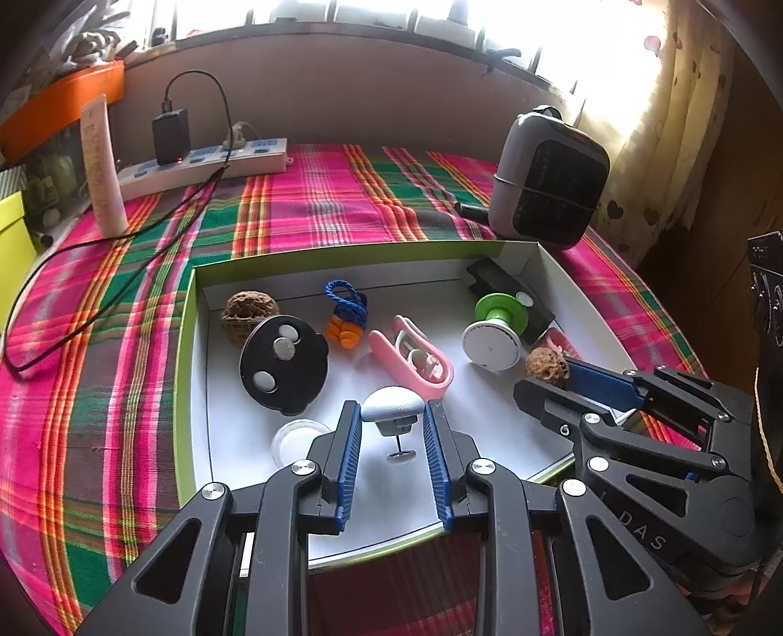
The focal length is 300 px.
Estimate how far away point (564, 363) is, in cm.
13.8
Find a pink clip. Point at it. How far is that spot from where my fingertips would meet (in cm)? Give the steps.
Where the fingertips would meet: at (391, 410), depth: about 13.1 cm
Pink clip: at (411, 361), depth: about 14.6 cm
Ahead = object depth - fingertip depth = 14.6 - 13.1 = 1.5 cm
Right of the fingertips: about 1.0 cm
Down from the fingertips: about -2.1 cm
Total distance = sqrt(ahead^2 + right^2 + down^2) = sqrt(1.5^2 + 1.0^2 + (-2.1)^2) = 2.8 cm
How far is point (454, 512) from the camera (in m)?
0.066
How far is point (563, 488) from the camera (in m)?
0.064
